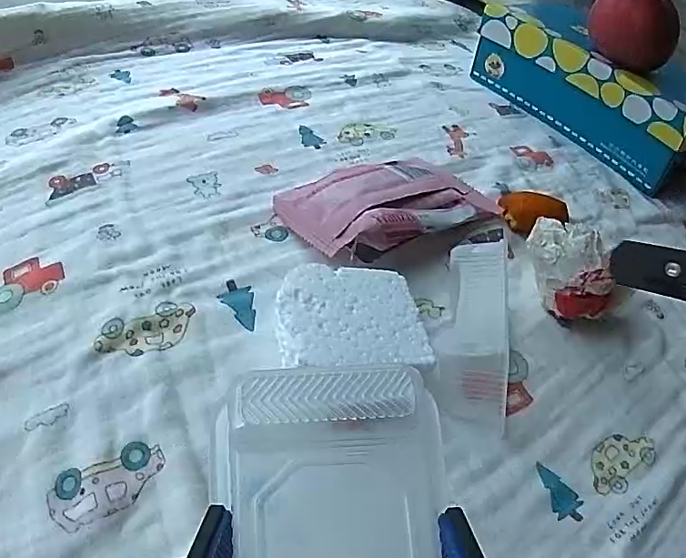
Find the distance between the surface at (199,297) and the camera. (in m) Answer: 0.268 metres
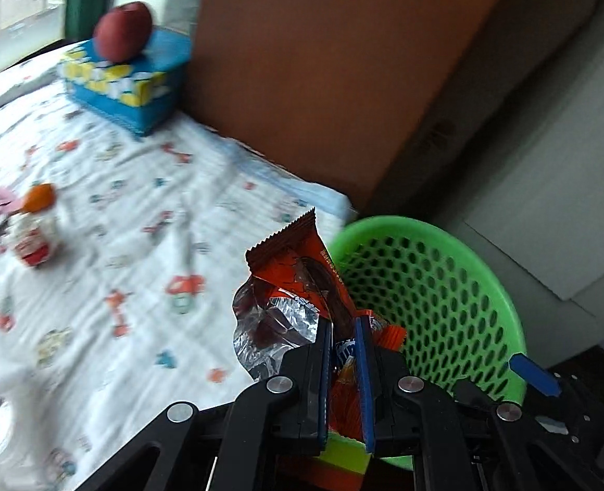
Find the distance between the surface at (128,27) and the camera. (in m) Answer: 0.297 metres
